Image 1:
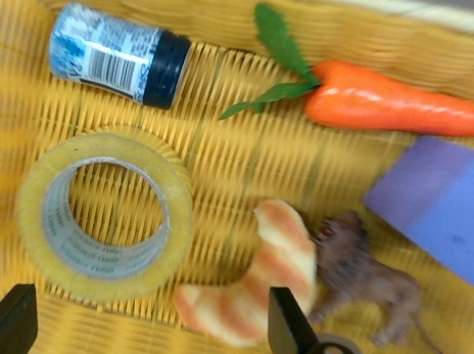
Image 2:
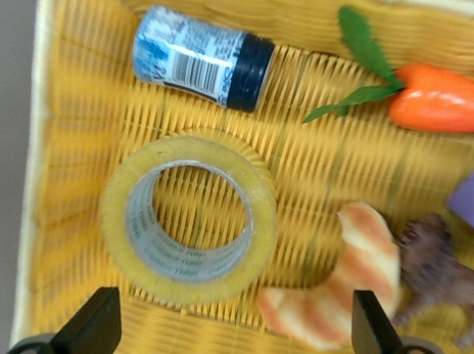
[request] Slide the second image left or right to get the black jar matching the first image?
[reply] left
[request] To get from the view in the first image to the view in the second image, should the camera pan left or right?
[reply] left
